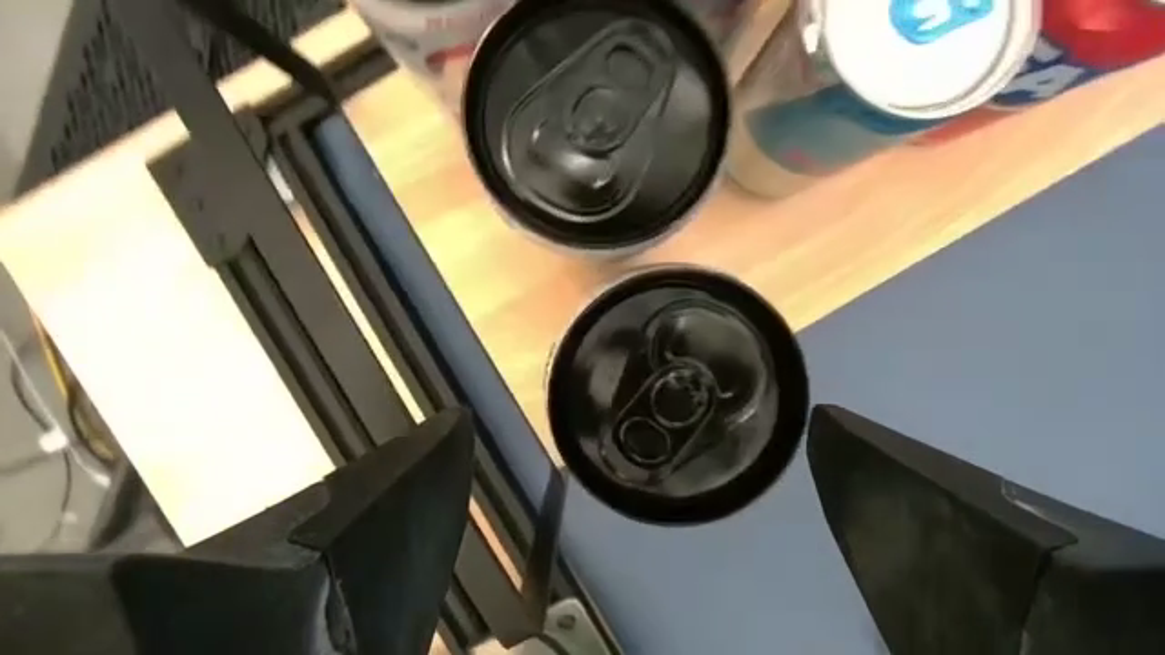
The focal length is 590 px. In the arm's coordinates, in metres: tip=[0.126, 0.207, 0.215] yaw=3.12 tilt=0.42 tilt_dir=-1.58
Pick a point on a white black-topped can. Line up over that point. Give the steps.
White black-topped can: at (678, 393)
Spot straight below the gripper: (610, 398)
Error right in the picture ≈ 0.009 m
Error up in the picture ≈ 0.007 m
Picture right, in the arm's axes = (cos(yaw), sin(yaw)) = (cos(3.12), sin(3.12)) = (-1.000, 0.022)
Picture up, in the arm's axes = (-sin(yaw), cos(yaw)) = (-0.022, -1.000)
Move = error right × picture right + error up × picture up = 0.009 × (-1.000, 0.022) + 0.007 × (-0.022, -1.000) = (-0.009, -0.007) m
Target = tip + move = (0.126, 0.207) + (-0.009, -0.007) = (0.117, 0.200) m
Distance to move = √((-0.009)² + (-0.007)²) = 0.011 m
Lined up to begin with (within 0.02 m)? 0.011 < 0.02, so yes
